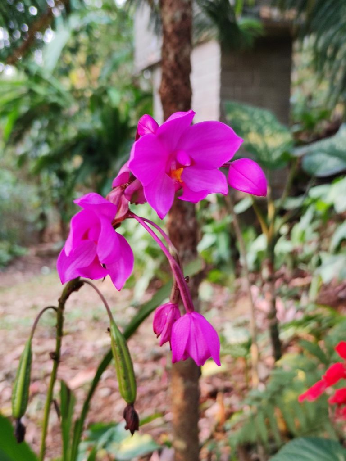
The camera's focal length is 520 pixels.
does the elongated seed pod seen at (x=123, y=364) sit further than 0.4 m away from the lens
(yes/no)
no
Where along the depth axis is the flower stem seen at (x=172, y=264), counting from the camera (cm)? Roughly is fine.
18 cm
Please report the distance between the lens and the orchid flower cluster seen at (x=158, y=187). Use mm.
194 mm
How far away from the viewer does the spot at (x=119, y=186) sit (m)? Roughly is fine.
0.19 m
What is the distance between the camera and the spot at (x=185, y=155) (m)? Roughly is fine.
0.19 m
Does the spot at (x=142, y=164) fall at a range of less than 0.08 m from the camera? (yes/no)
no
